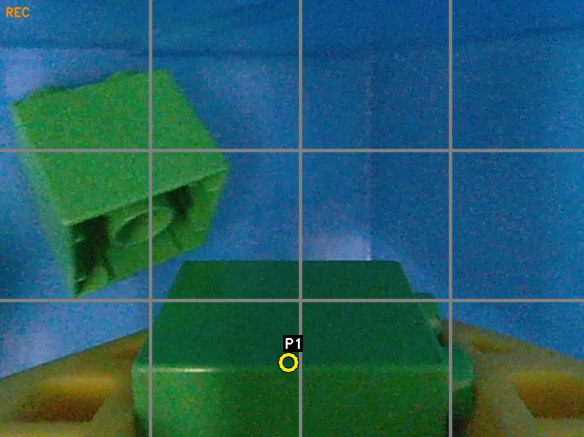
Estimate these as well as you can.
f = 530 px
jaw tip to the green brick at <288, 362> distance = 3.3 centimetres
